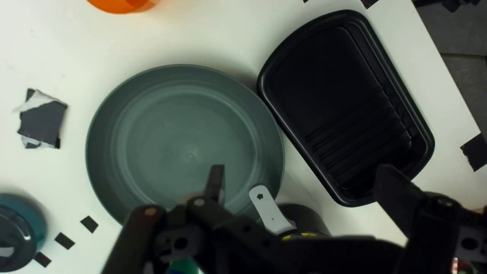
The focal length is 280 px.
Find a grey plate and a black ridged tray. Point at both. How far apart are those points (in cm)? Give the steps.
Grey plate: at (183, 125), depth ~ 37.4 cm
Black ridged tray: at (331, 83), depth ~ 36.5 cm
Offset in the image plane ~ 20.3 cm
Depth offset = 37.4 - 36.5 = 0.9 cm
Distance = sqrt(offset in the image plane**2 + depth offset**2) = sqrt(20.3**2 + 0.9**2) = 20.3 cm
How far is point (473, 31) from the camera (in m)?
1.029
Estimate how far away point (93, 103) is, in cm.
36.7
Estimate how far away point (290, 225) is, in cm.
34.6
